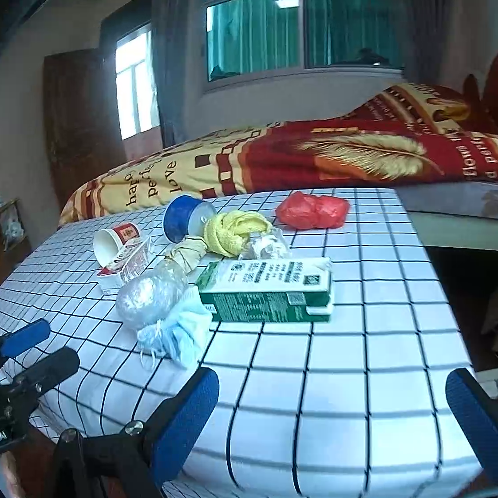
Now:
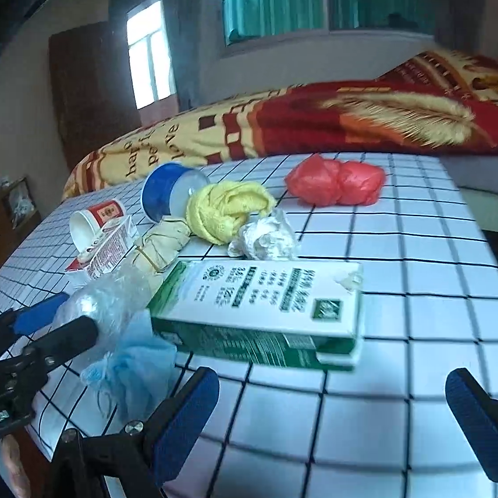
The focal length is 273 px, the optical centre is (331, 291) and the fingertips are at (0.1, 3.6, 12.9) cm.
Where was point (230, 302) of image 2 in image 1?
[252, 280]
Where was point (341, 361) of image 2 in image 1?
[322, 311]
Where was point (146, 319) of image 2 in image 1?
[196, 293]
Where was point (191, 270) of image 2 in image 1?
[221, 266]
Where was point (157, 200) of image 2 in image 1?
[177, 224]
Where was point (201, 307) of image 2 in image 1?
[233, 284]
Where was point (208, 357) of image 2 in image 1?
[234, 323]
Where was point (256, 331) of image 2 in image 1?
[271, 293]
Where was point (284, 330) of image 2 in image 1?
[287, 290]
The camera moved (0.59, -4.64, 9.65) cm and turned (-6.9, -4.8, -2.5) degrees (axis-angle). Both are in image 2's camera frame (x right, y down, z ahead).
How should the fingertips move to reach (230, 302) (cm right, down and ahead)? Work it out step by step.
In image 1: (252, 280)
Lens distortion: small
With the camera's turn undone = (252, 280) rotated by (6.9, 4.8, 2.5) degrees = (277, 244)
Parallax in y = 244 - 302 = -58 px
Pixels from centre = 244 - 291 = -47 px
Depth = (focal length * move down - pixels from centre * move ahead) / parallax = (273 * (-4.64) - (-47) * 9.65) / (-58) = (-1266.72 - (-453.55)) / (-58) = -813.17 / (-58) = 14.0 cm
Right of the camera: about -5.5 cm
Down from the camera: about 0.6 cm
From the fingertips = (right, down, depth) - fingertips = (-5.5, 0.6, 14.0) - (0.1, 3.6, 12.9) = (-5.6, -3.0, 1.1) cm
Between the fingers? no
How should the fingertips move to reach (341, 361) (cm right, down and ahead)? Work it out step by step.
In image 1: (322, 311)
Lens distortion: small
With the camera's turn undone = (322, 311) rotated by (6.9, 4.8, 2.5) degrees = (345, 278)
Parallax in y = 278 - 361 = -83 px
Pixels from centre = 278 - 291 = -13 px
Depth = (focal length * move down - pixels from centre * move ahead) / parallax = (273 * (-4.64) - (-13) * 9.65) / (-83) = (-1266.72 - (-125.45)) / (-83) = -1141.27 / (-83) = 13.8 cm
Right of the camera = (x - centre x) * depth / focal length = (341 - 331) * 13.8 / 273 = 0.5 cm
Down from the camera = (y - centre y) * depth / focal length = (361 - 291) * 13.8 / 273 = 3.5 cm
From the fingertips = (right, down, depth) - fingertips = (0.5, 3.5, 13.8) - (0.1, 3.6, 12.9) = (0.4, -0.1, 0.9) cm
Between the fingers? maybe
